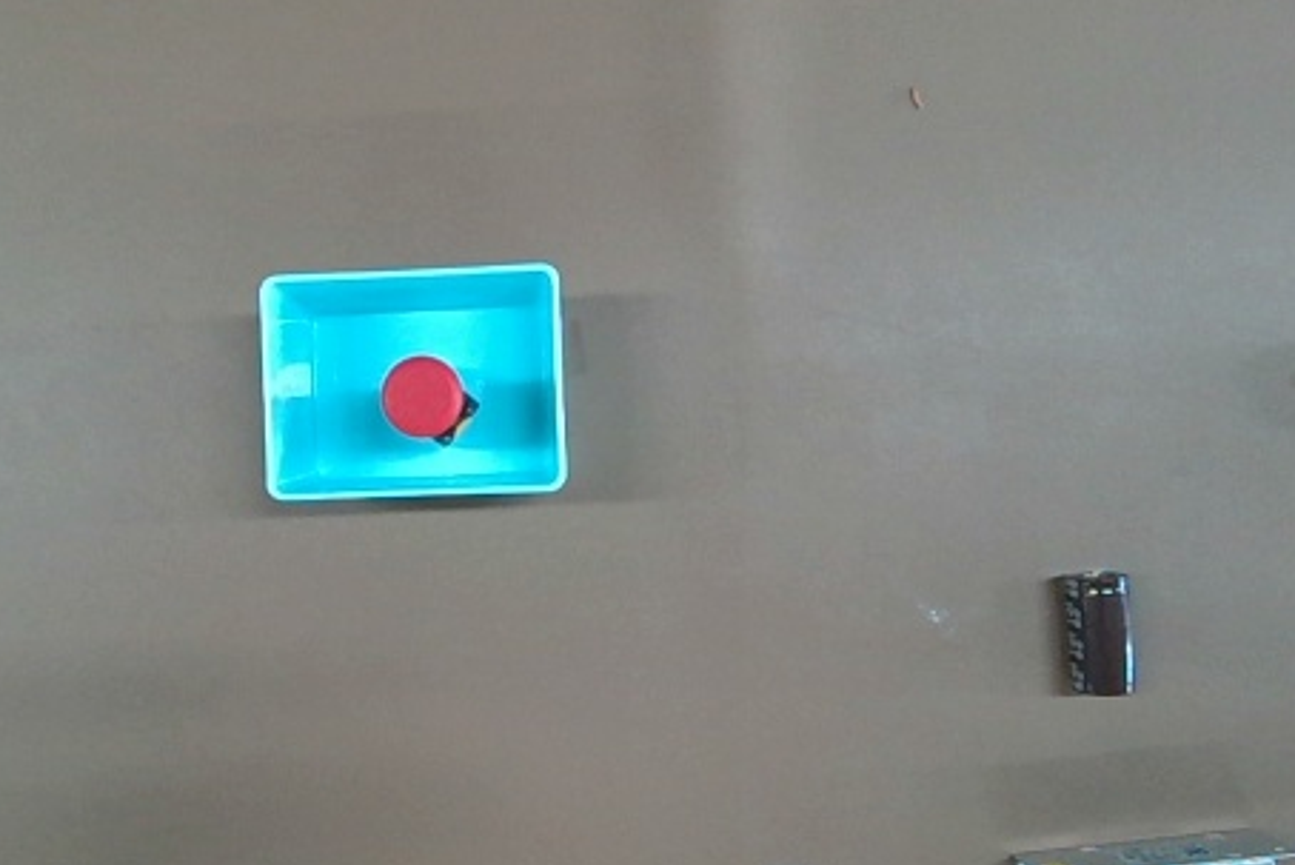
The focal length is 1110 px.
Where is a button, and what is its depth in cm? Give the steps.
Position in the image: (420, 392)
Edges: (394, 367), (458, 432)
Size in pixels = √((458 - 394)² + (432 - 367)²) = 91 px
Real size ≈ 4.2 cm
Distance from the camera = focal length × real size / size in pixels = 1110 × 4.2 / 91 = 51.2 cm
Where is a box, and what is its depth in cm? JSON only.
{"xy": [526, 301], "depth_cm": 57.6}
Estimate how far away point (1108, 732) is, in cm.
57.7
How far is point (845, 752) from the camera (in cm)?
58.3
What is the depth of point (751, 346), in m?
0.585
